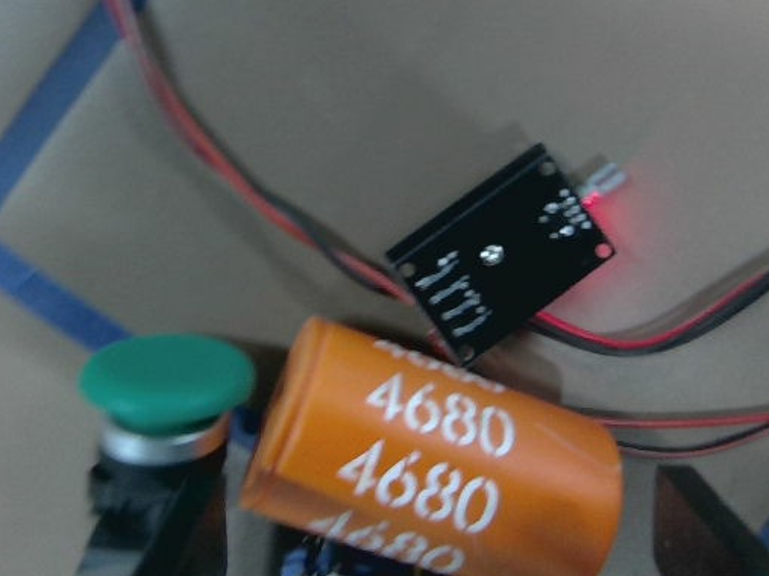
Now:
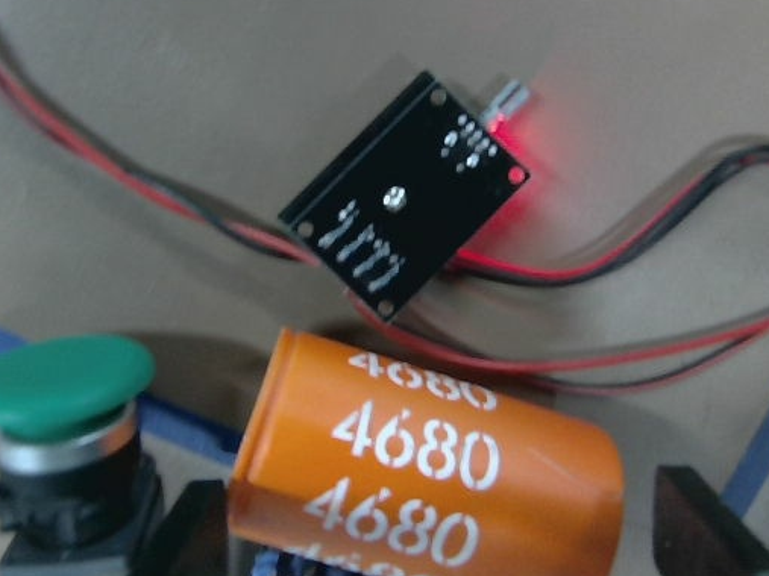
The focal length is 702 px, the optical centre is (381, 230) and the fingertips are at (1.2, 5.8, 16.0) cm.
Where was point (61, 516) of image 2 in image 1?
[153, 507]
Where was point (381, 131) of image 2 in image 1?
[490, 191]
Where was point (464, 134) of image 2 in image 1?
[564, 206]
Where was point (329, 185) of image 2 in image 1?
[436, 233]
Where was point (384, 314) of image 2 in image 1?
[463, 359]
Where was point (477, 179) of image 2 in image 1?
[568, 248]
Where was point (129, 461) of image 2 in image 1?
[215, 463]
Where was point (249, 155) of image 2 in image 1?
[363, 191]
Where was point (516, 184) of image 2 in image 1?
[602, 258]
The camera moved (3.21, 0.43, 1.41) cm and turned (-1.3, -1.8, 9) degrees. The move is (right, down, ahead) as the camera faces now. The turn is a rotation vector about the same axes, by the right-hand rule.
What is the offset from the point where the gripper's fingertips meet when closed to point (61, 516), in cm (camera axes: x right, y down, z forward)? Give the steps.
Same point in image 1: (153, 507)
Lens distortion: small
Without the rotation = (153, 507) rotated by (1.3, 1.8, -9) degrees = (223, 516)
Parallax in x = 223 - 61 = 162 px
Pixels from centre = 223 - 381 = -158 px
Depth = (focal length · move right - pixels from centre · move ahead) / parallax = (702 · 3.21 - (-158) · 1.41) / 162 = (2253.42 - (-222.78)) / 162 = 2476.2 / 162 = 15.3 cm
Right of the camera = (x - centre x) · depth / focal length = (61 - 381) · 15.3 / 702 = -7.0 cm
Down from the camera = (y - centre y) · depth / focal length = (516 - 230) · 15.3 / 702 = 6.2 cm
Offset = (right, down, depth) - fingertips = (-7.0, 6.2, 15.3) - (1.2, 5.8, 16.0) = (-8.2, 0.4, -0.7) cm
Would the fingertips close on that exact spot? no
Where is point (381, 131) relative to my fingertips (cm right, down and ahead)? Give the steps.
Same point in image 1: (490, 191)
Lens distortion: small
Without the rotation = (490, 191) rotated by (1.3, 1.8, -9) degrees = (504, 156)
Parallax in x = 504 - 381 = 123 px
Pixels from centre = 504 - 381 = 123 px
Depth = (focal length · move right - pixels from centre · move ahead) / parallax = (702 · 3.21 - 123 · 1.41) / 123 = (2253.42 - 173.43) / 123 = 2079.99 / 123 = 16.9 cm
Right of the camera = (x - centre x) · depth / focal length = (381 - 381) · 16.9 / 702 = 0.0 cm
Down from the camera = (y - centre y) · depth / focal length = (131 - 230) · 16.9 / 702 = -2.4 cm
Offset = (right, down, depth) - fingertips = (0.0, -2.4, 16.9) - (1.2, 5.8, 16.0) = (-1.2, -8.2, 0.9) cm
Would the fingertips close on that exact spot? no
